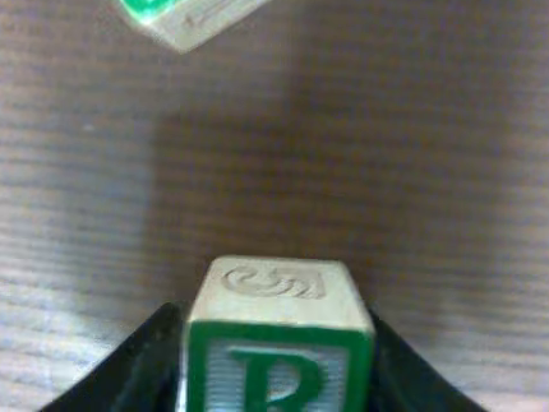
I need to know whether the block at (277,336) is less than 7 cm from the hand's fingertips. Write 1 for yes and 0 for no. 1
